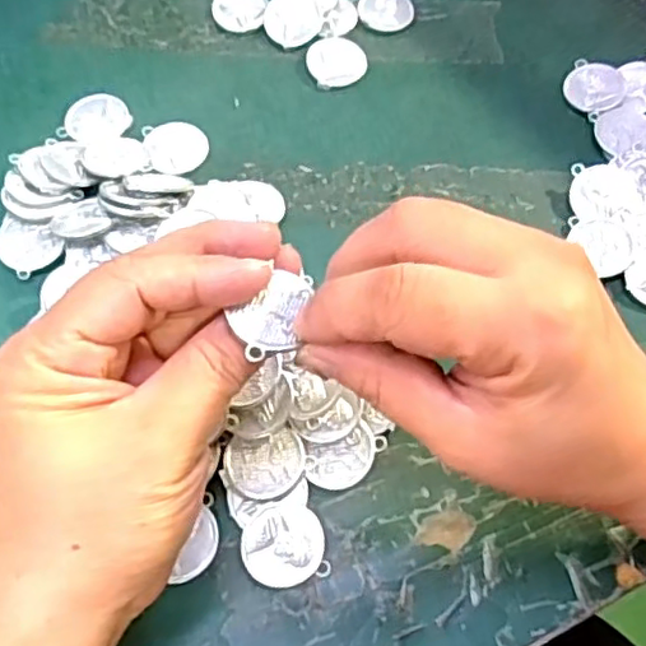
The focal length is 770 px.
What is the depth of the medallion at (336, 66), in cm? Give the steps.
Opposite edges: (304, 62), (368, 62)
Physical span ≈ 3.2 cm
Span in the image = 368 − 304 = 64 px
Distance from the camera = focal length × physical span ÷ span in the image = 770 × 3.2 ÷ 64 = 38.5 cm
